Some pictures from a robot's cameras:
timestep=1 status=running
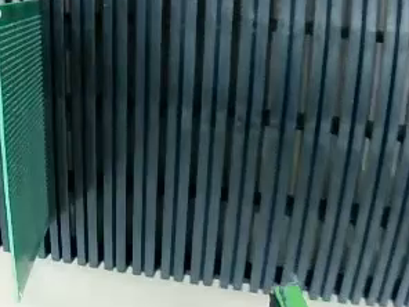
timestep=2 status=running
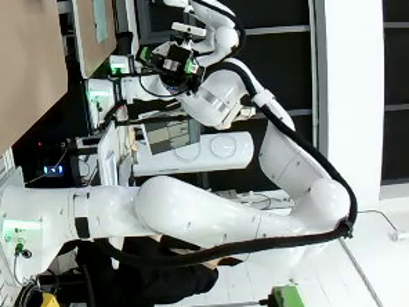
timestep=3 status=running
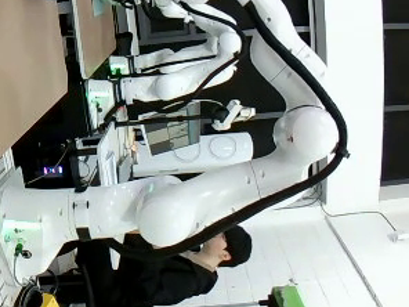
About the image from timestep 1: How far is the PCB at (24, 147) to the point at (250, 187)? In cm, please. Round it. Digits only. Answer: 11
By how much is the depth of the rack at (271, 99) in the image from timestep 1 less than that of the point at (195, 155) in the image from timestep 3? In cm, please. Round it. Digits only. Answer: 398
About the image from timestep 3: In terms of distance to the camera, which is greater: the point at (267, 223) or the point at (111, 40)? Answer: point at (267, 223)
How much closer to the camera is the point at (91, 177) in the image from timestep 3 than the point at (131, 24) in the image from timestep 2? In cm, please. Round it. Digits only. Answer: 222
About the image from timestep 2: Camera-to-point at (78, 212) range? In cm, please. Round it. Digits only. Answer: 97
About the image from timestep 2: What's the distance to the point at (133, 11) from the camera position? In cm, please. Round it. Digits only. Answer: 446
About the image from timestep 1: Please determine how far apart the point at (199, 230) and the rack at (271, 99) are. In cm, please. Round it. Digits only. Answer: 7
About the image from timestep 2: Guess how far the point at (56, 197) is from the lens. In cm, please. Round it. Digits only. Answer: 99
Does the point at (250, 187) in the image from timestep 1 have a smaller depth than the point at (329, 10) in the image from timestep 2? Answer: yep
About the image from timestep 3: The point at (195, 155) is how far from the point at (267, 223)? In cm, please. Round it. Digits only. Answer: 135
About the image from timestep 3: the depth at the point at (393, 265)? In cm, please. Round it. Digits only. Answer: 417
